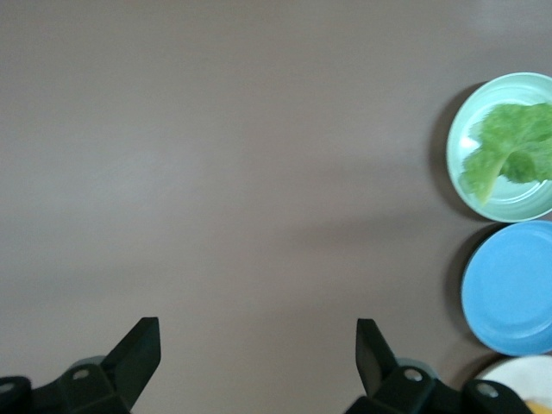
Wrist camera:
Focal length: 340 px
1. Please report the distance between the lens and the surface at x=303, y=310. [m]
Maybe 0.479 metres.
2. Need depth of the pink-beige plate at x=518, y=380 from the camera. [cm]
Around 49.6 centimetres.
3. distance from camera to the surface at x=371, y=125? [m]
Around 0.456 metres.
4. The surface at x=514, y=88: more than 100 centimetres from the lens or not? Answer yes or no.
no
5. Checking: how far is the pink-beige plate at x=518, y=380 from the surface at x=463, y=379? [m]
About 0.078 metres apart.
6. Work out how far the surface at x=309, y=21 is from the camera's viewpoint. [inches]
17.3 inches or so.
